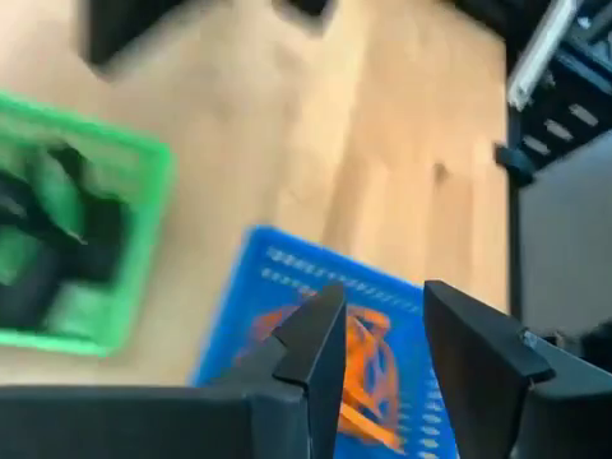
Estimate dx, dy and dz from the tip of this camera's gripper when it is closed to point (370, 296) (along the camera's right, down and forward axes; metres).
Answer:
(0.021, 0.023, 0.158)

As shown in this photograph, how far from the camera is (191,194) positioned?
0.290 metres

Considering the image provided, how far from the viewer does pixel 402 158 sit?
37.4 centimetres

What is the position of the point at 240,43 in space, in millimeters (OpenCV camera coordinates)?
(-54, -156, 355)

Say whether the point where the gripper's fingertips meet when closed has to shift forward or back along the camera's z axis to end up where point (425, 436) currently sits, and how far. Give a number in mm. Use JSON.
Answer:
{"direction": "forward", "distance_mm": 137}

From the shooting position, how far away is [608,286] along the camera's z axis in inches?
66.10

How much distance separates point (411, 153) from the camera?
1.248 feet

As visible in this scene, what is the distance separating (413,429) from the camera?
25.5 cm

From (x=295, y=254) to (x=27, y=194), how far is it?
143mm

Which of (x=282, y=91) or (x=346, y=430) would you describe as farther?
(x=282, y=91)

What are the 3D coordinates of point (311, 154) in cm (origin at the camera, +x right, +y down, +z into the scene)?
(0.6, -6.1, 33.8)

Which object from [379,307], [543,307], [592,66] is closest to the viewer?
[379,307]

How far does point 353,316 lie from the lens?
0.269 meters

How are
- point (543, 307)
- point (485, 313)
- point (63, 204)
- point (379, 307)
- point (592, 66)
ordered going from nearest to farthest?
point (485, 313) < point (63, 204) < point (379, 307) < point (592, 66) < point (543, 307)

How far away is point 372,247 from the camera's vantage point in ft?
1.069

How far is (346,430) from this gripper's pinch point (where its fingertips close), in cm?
16.9

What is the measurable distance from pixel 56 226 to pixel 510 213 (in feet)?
1.244

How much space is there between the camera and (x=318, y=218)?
1.043 feet

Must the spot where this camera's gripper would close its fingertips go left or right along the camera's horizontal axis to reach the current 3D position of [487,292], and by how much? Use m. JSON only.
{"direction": "right", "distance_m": 0.141}

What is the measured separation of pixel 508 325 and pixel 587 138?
67.9 centimetres

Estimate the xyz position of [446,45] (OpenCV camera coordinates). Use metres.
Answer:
(0.165, -0.215, 0.468)

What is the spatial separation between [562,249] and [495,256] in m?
1.581

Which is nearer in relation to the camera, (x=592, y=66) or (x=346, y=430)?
(x=346, y=430)

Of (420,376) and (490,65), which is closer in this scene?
(420,376)

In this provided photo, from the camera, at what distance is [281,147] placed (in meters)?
0.331

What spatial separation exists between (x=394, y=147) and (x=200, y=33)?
7.43 inches

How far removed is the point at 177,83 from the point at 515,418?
32.0cm
